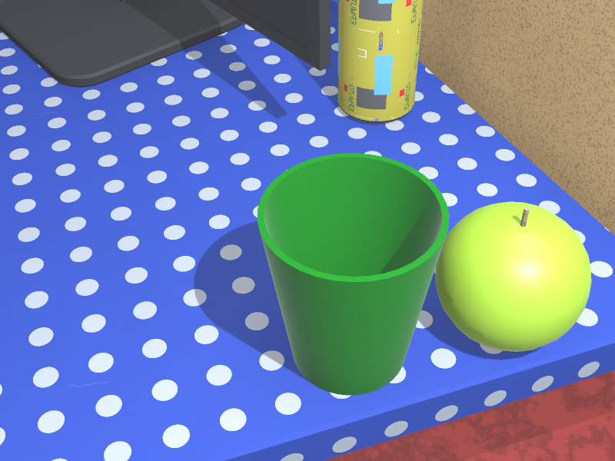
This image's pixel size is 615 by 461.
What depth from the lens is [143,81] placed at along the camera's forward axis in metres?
0.587

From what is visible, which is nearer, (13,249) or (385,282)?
(385,282)

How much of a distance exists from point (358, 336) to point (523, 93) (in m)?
0.230

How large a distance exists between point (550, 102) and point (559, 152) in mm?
31

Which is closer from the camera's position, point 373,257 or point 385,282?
point 385,282

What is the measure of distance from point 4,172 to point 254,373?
0.759 ft

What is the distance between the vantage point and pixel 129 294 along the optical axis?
1.428ft

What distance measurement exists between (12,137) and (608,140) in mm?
377

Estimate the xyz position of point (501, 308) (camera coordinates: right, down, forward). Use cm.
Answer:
(8.7, 3.5, 36.2)

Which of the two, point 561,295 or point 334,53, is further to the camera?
point 334,53

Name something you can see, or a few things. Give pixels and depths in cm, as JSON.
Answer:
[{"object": "cup", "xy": [351, 238], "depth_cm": 39.7}]

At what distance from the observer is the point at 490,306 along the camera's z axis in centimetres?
36.3

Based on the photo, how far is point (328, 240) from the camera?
1.298 ft

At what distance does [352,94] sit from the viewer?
1.743 ft

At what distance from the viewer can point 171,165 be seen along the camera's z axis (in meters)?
0.516

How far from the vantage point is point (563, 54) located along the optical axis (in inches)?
17.80

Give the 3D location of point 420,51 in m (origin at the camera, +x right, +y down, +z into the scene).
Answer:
(0.083, -0.133, 0.595)

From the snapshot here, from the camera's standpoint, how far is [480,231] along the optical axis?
1.225ft
